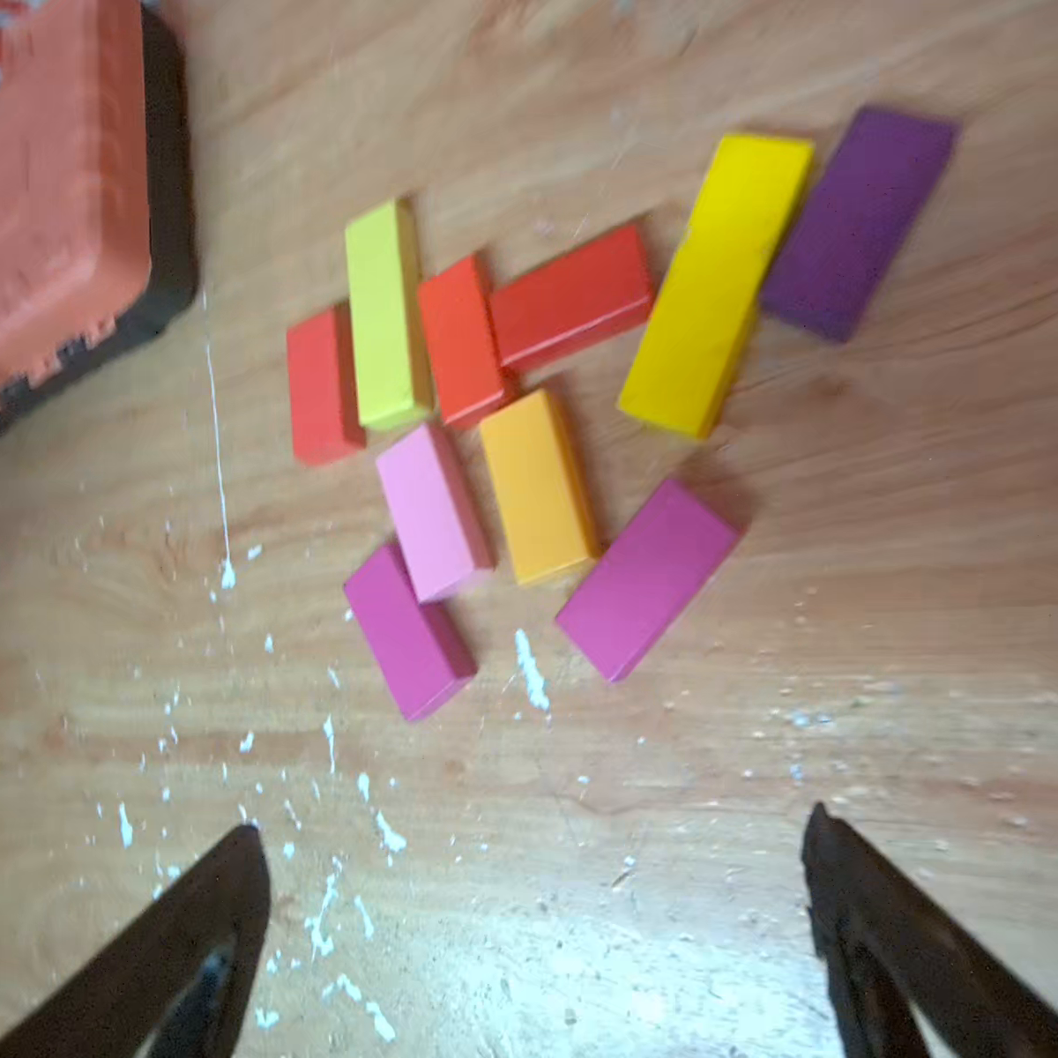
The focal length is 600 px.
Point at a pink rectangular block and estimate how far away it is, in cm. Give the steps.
Location: (440, 534)
Endpoints: (407, 435), (459, 591)
Size in pixels = sqrt((459 - 407)**2 + (591 - 435)**2) = 164 px
Physical size ~ 6.5 cm
Distance from the camera = focal length * physical size / size in pixels = 600 * 6.5 / 164 = 23.8 cm
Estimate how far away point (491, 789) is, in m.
0.228
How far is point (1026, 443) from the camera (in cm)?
16.6
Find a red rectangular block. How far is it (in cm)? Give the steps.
Location: (451, 295)
Endpoints: (446, 270), (479, 420)
Size in pixels = sqrt((479 - 446)**2 + (420 - 270)**2) = 154 px
Physical size ~ 6.4 cm
Distance from the camera = focal length * physical size / size in pixels = 600 * 6.4 / 154 = 24.9 cm
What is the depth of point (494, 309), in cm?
23.4
